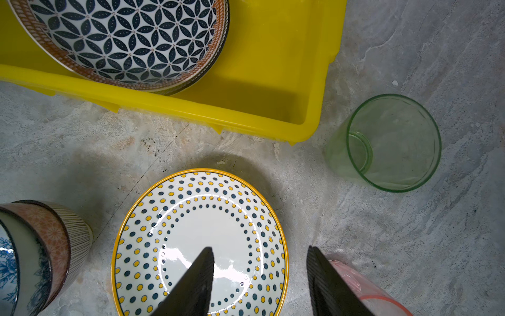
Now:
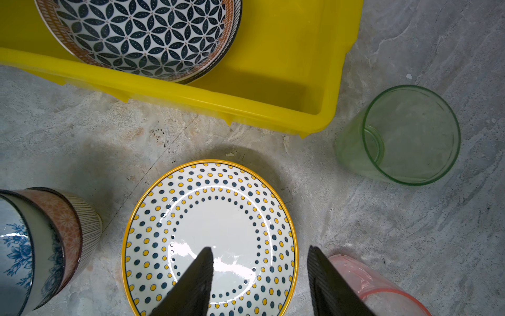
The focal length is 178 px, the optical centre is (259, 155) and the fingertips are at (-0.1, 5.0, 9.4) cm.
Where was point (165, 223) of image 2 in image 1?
[155, 233]
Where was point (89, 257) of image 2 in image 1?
[79, 269]
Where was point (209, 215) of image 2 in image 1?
[201, 222]
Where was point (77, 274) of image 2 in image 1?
[66, 287]
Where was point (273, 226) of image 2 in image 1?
[264, 234]
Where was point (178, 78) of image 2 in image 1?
[166, 85]
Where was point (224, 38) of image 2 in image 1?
[214, 46]
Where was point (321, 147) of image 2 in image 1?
[310, 153]
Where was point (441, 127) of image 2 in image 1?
[424, 133]
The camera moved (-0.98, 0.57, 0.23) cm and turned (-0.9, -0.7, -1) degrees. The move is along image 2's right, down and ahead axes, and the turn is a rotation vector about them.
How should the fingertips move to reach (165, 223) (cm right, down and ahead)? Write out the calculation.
In image 1: (155, 233)
Lens distortion: small
With the camera's turn undone = (155, 233) rotated by (0.9, 0.7, 1) degrees = (157, 227)
Parallax in x = 157 - 165 = -8 px, too small to triangulate
Depth ≈ 23.3 cm
Right of the camera ≈ -12.4 cm
Down from the camera ≈ 8.4 cm
From the fingertips = (right, down, depth) - fingertips = (-12.4, 8.4, 23.3) - (-0.1, 5.0, 9.4) = (-12.3, 3.4, 13.9) cm
Between the fingers? no
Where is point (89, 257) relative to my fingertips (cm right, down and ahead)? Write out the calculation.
In image 1: (79, 269)
Lens distortion: small
With the camera's turn undone = (79, 269) rotated by (0.9, 0.7, 1) degrees = (83, 261)
Parallax in x = 83 - 89 = -6 px, too small to triangulate
Depth ≈ 20.0 cm
Right of the camera ≈ -19.2 cm
Down from the camera ≈ 10.7 cm
From the fingertips = (right, down, depth) - fingertips = (-19.2, 10.7, 20.0) - (-0.1, 5.0, 9.4) = (-19.1, 5.7, 10.6) cm
Between the fingers? no
